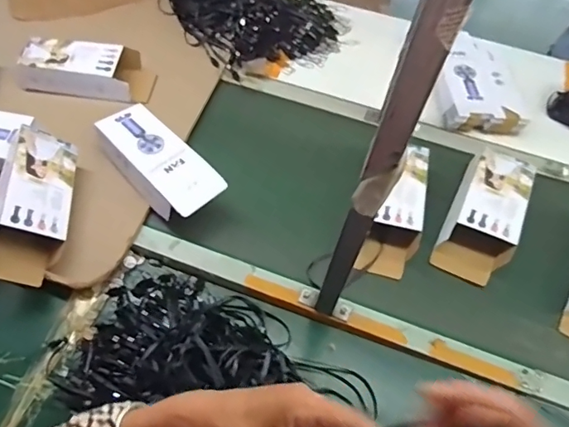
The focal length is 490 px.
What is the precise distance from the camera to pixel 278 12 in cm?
117.7

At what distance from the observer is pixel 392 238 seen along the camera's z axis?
0.846m

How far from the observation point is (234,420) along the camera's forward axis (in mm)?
324

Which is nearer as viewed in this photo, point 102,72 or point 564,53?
point 102,72

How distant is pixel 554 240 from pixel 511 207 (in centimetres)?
12.7

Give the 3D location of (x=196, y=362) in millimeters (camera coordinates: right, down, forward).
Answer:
(-122, 208, 656)

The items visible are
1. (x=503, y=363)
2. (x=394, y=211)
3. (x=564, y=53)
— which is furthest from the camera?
(x=564, y=53)

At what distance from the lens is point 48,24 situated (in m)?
1.102

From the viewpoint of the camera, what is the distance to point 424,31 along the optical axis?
14.58 inches

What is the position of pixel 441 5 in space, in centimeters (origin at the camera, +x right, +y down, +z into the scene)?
(10.6, -14.1, 35.5)

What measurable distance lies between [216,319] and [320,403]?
42.8 cm

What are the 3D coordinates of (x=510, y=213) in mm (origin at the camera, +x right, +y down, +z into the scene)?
(368, 2, 834)

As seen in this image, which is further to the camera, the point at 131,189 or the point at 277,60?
the point at 277,60

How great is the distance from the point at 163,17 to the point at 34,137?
516 mm

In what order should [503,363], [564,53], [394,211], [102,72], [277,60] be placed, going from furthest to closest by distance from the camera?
[564,53] > [277,60] > [102,72] > [394,211] > [503,363]

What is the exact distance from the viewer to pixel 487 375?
0.726m

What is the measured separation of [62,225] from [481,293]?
2.214ft

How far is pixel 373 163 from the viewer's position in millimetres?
478

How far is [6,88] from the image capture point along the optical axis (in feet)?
3.090

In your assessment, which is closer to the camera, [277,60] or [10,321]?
[10,321]

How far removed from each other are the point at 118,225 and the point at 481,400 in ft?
2.198

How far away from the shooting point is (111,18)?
3.763 feet

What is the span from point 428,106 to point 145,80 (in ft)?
1.925
